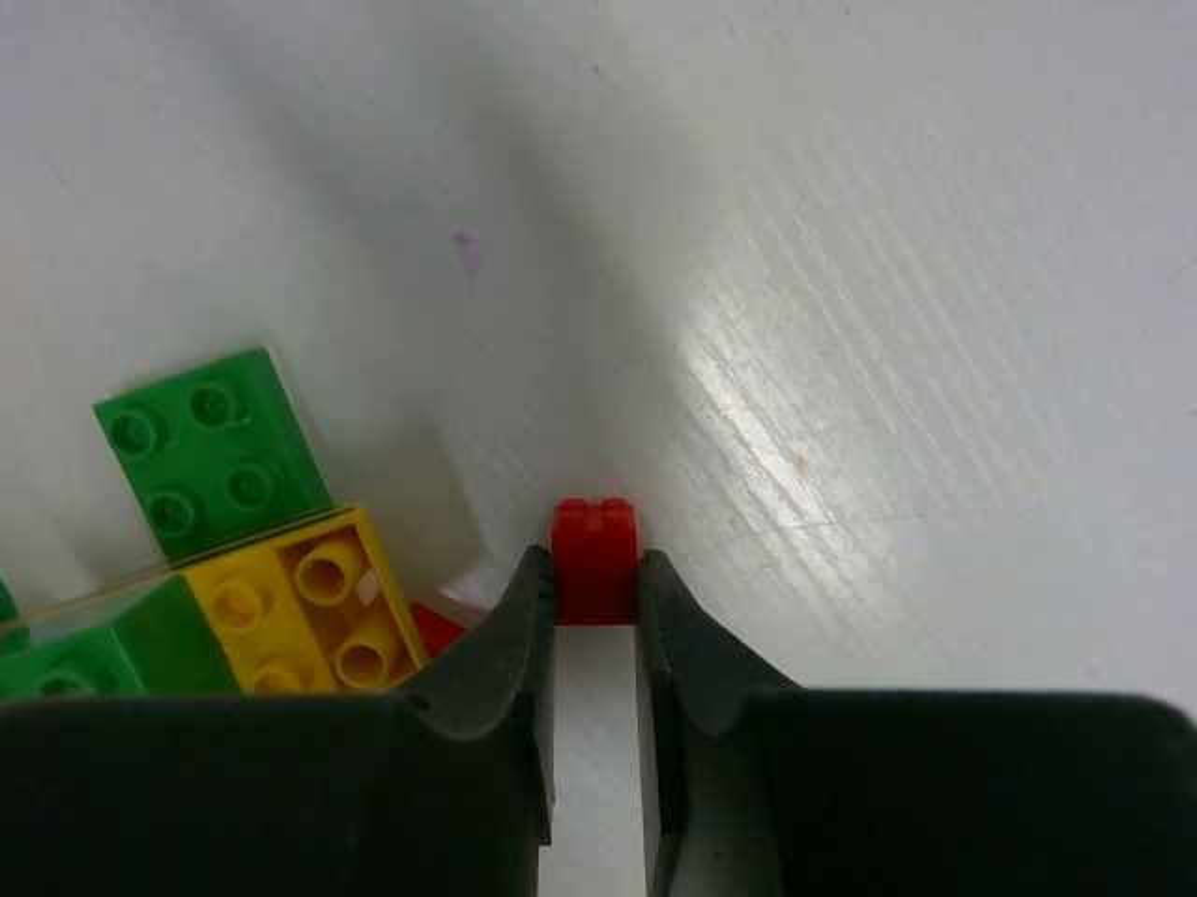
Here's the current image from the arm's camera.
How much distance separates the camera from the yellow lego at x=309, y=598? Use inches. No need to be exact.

5 inches.

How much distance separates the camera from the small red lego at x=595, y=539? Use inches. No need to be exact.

5 inches.

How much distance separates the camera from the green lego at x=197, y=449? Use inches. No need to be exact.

5 inches.

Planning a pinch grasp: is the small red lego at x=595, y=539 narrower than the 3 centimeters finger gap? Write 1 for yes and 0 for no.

1

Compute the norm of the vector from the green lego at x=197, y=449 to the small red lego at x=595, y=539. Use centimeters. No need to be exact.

8 centimeters.

